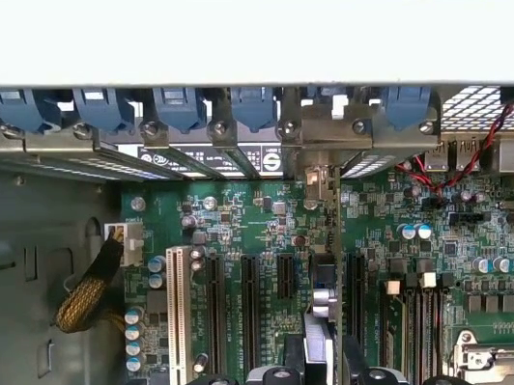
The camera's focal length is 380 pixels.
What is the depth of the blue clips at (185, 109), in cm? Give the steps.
Real size ~ 1.2 cm
Edges: (157, 111), (203, 109)
Size in the image = sqrt((203 - 157)**2 + (111 - 109)**2) = 46 px
Depth = focal length * real size / size in the image = 380 * 1.2 / 46 = 9.9 cm
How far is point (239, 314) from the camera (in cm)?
22.2
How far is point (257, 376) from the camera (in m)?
0.118
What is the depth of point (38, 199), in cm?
15.8
